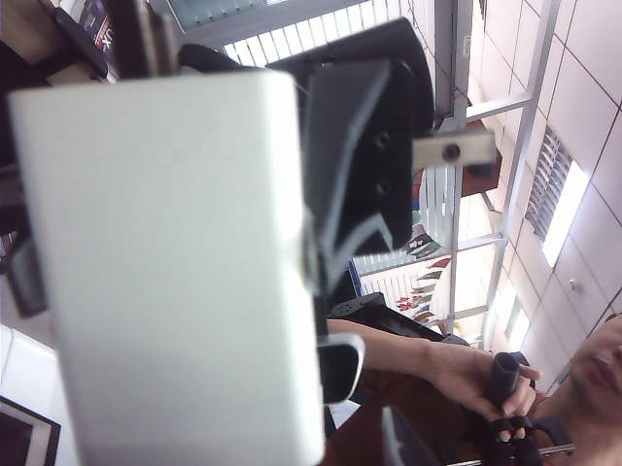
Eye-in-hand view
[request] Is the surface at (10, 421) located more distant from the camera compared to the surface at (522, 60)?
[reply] no
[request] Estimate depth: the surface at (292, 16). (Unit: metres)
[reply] 1.69 metres
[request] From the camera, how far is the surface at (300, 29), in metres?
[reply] 1.74 metres
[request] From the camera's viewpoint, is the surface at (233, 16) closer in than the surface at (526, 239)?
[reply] yes
